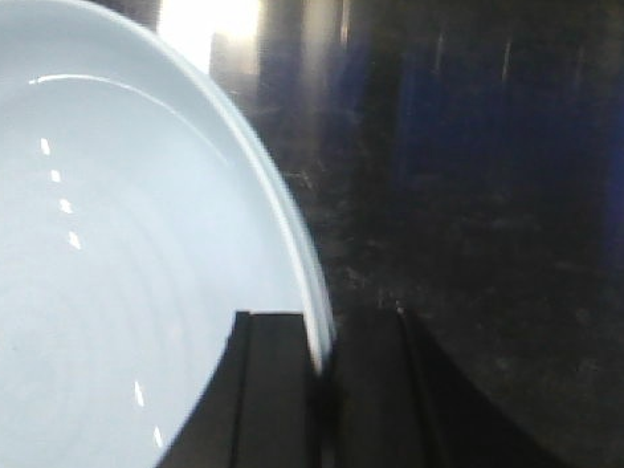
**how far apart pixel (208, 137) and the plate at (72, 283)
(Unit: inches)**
2.5 in

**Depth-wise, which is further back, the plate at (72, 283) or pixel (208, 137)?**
the plate at (72, 283)

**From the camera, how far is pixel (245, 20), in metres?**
0.458 m

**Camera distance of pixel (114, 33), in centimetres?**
15.9 cm

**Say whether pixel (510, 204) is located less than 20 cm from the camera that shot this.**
no

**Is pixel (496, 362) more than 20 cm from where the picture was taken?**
yes

